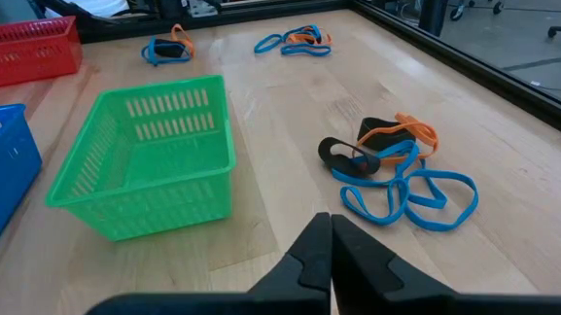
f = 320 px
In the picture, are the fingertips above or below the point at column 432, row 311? Above.
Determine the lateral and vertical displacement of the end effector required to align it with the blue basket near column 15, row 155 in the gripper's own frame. 0.247m to the left, 0.023m down.
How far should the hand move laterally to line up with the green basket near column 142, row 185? 0.110m to the left.
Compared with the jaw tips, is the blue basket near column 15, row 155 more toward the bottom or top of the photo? Top.
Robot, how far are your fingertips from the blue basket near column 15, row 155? ~0.289m.
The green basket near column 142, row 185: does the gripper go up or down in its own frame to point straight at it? Down.
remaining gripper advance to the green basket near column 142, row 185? ~0.082m.
